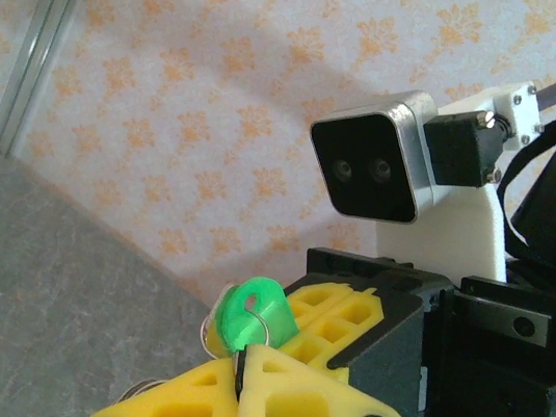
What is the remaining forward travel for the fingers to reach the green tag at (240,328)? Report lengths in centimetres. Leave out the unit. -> 2.1
